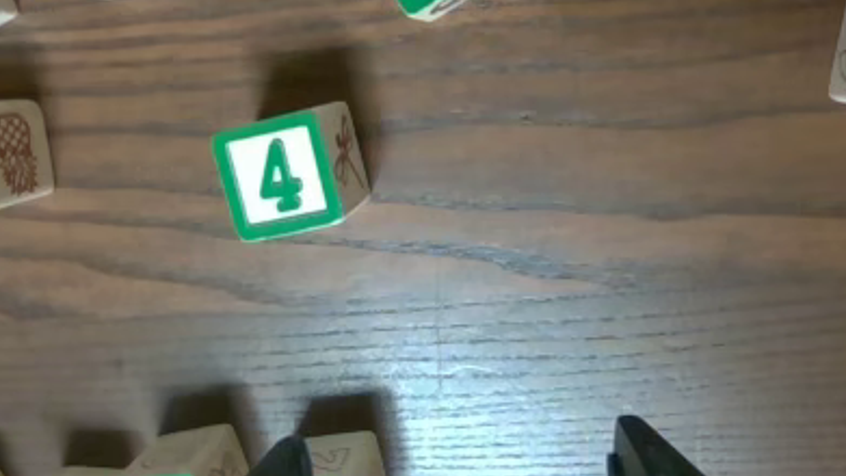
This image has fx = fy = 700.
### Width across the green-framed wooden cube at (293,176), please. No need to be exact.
I'd estimate 0.04 meters.

